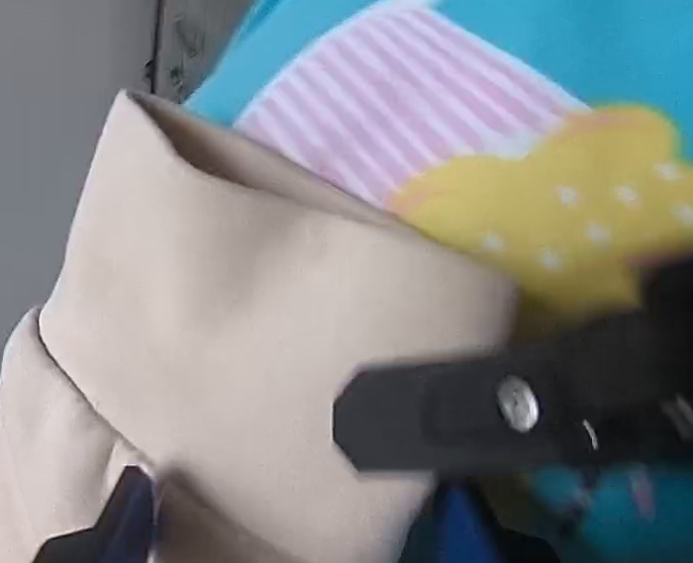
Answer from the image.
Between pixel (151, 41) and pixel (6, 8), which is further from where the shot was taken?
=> Pixel (151, 41).
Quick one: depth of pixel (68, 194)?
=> ~172 cm.
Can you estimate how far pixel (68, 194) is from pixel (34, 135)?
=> ~21 cm.
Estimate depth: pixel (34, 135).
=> ~160 cm.
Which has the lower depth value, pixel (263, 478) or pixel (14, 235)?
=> Pixel (263, 478).
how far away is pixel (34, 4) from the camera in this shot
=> ~149 cm.
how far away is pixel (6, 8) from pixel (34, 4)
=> ~9 cm.
